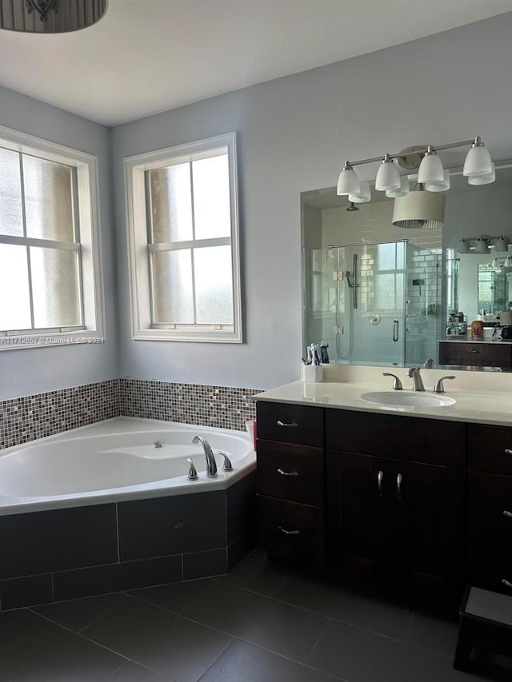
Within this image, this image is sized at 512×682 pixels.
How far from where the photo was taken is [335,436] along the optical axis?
2.12 meters

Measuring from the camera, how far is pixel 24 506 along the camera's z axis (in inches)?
80.4

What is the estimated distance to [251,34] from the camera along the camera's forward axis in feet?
7.68

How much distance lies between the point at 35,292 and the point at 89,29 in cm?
160

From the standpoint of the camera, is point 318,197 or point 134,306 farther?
point 134,306

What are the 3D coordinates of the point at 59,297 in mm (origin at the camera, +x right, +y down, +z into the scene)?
(-1356, -304, 3322)

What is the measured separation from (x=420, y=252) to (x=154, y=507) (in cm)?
180

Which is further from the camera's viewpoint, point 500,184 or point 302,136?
point 302,136

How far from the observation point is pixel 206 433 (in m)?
3.11

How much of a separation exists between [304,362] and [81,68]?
6.68ft

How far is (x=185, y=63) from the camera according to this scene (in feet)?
8.52

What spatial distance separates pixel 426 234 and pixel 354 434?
1101mm

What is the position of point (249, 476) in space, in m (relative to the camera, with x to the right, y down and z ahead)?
(-0.04, 0.70, 2.48)

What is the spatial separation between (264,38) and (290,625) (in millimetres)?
2684

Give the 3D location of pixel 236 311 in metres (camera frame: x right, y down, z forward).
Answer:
(-0.13, -0.19, 3.08)

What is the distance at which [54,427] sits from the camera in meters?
3.13

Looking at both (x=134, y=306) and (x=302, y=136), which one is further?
(x=134, y=306)

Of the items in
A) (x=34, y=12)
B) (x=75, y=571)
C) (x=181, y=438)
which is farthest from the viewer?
(x=181, y=438)

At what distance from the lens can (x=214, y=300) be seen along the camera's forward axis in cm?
331

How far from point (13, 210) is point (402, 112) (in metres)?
2.35

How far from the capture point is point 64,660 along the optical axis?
1752mm

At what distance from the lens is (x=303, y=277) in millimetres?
2820

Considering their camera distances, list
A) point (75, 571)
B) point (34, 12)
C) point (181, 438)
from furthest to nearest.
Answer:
point (181, 438) > point (75, 571) > point (34, 12)
